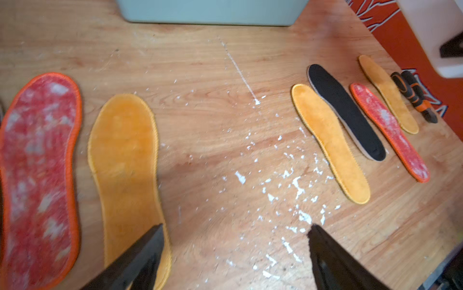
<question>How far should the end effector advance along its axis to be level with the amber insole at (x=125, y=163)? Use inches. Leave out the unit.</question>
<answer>4.4</answer>
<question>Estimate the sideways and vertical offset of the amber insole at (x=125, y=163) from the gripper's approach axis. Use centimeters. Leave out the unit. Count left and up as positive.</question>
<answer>(13.9, -3.0)</answer>
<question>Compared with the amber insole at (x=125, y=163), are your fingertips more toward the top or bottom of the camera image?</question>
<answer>bottom</answer>
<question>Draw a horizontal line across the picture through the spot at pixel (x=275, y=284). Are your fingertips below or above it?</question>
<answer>above</answer>
